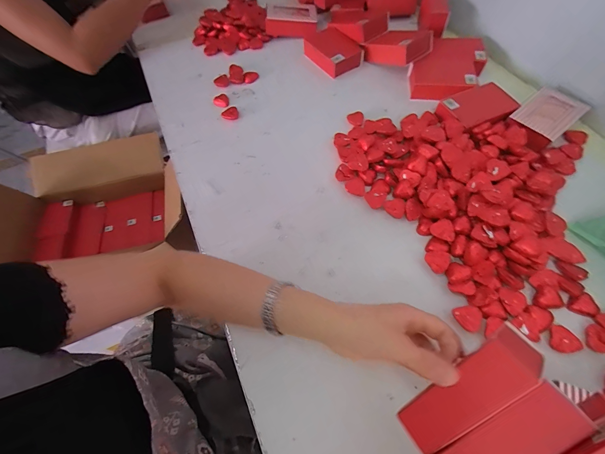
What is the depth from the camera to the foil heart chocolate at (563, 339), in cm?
33.2
